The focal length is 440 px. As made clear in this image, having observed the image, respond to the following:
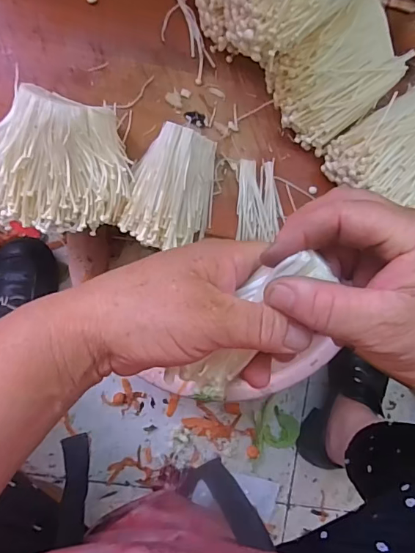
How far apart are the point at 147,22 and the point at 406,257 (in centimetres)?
37.5

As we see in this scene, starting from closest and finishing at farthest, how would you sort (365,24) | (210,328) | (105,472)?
(210,328) < (365,24) < (105,472)

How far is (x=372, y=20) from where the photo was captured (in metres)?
0.375

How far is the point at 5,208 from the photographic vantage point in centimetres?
39.9

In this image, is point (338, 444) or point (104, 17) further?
point (338, 444)

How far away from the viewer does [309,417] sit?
0.739 m

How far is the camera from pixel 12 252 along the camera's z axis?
2.221 ft

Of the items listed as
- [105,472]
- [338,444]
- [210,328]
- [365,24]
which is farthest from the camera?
[105,472]

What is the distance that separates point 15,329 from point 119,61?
13.25 inches

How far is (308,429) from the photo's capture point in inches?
29.06

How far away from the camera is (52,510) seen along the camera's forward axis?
360 millimetres

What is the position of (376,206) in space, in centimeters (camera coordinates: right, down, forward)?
(8.0, -3.3, 20.4)

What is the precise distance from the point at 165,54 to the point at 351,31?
0.587 feet

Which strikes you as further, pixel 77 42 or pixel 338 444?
pixel 338 444

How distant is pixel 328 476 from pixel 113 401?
0.387 metres

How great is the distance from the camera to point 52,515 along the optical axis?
14.11 inches

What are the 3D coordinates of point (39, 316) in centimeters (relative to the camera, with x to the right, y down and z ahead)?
(-7.8, 1.9, 20.6)

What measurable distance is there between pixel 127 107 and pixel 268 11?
0.554 ft

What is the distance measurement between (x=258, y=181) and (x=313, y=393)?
0.437 metres

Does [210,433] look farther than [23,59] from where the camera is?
Yes

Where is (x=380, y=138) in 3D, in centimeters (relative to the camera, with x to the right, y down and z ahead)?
(15.6, -12.4, 38.9)

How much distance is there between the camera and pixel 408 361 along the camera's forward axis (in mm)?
199

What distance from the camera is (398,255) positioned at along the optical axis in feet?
0.665
